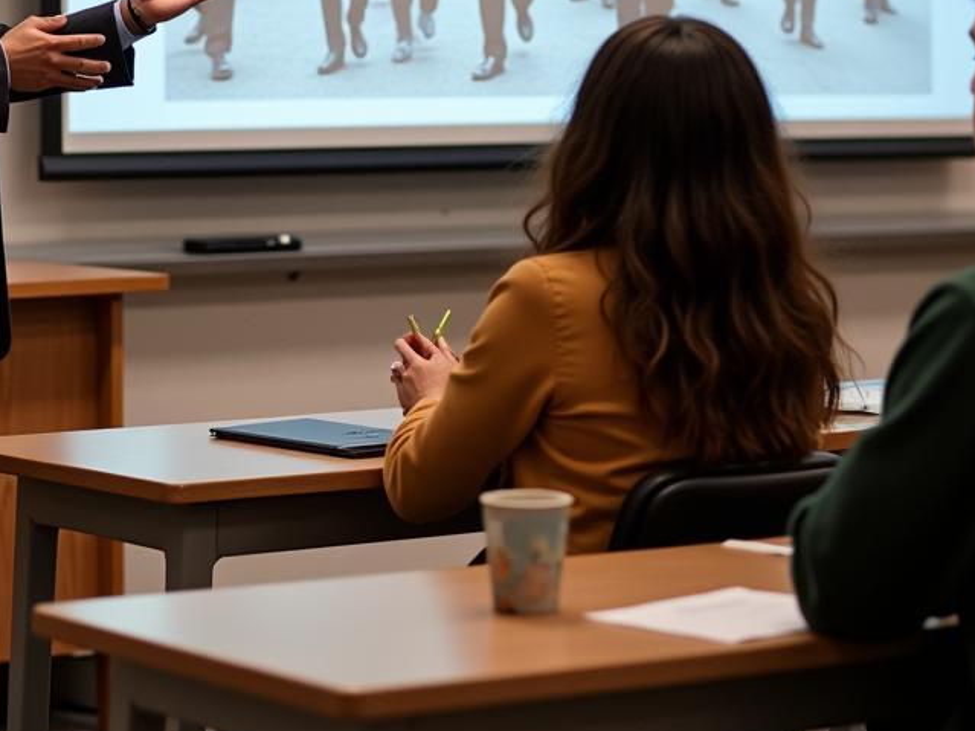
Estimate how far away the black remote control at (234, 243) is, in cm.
486.7
